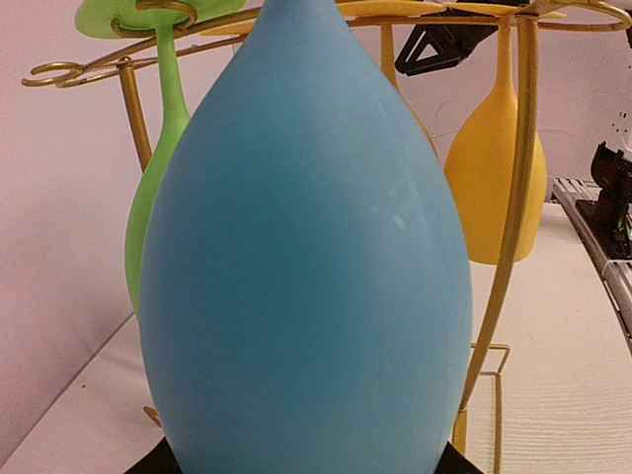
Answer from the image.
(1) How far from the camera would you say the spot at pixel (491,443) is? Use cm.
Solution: Approx. 23.9cm
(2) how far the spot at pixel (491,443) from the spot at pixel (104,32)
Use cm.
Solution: Approx. 40.4cm
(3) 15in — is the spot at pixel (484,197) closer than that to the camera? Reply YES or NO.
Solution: YES
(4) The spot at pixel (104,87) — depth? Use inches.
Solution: Approx. 16.1in
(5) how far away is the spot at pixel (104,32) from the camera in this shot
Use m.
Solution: Approx. 0.104m
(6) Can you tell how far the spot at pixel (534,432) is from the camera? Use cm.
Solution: Approx. 23.4cm
